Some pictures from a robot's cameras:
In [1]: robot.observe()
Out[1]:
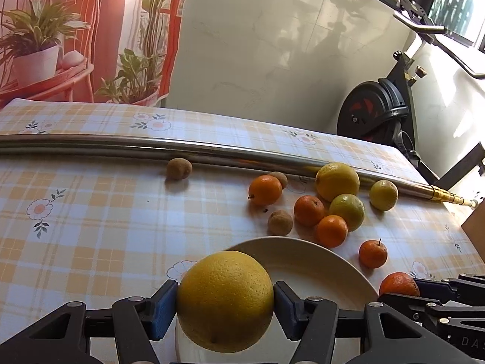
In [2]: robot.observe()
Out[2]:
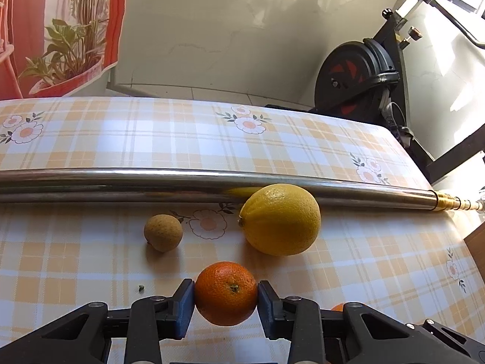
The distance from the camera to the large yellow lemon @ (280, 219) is 7.7 inches.
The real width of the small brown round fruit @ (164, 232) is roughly 1.1 inches.
